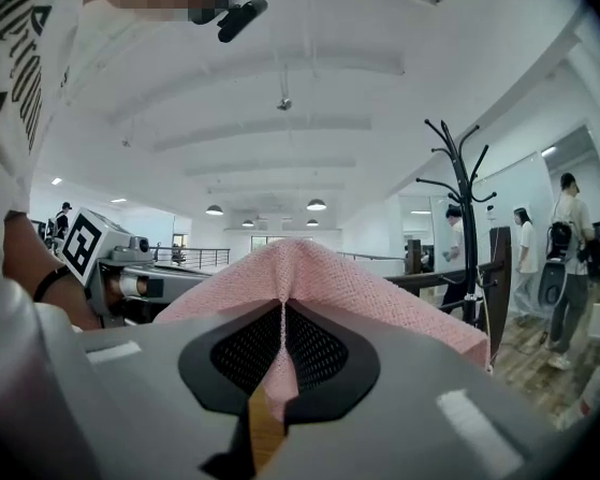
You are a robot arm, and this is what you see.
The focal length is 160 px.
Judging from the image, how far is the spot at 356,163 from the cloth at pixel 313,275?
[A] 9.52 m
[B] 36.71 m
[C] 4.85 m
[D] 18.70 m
C
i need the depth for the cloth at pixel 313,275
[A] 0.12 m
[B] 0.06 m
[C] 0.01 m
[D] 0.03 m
A
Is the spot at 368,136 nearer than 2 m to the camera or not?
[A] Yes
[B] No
B
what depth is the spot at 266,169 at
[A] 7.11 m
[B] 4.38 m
B
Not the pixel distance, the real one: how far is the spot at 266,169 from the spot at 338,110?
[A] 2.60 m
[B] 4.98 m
A
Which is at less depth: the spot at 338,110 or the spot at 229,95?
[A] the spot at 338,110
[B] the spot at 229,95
B
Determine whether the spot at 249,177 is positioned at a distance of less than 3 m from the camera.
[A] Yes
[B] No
B
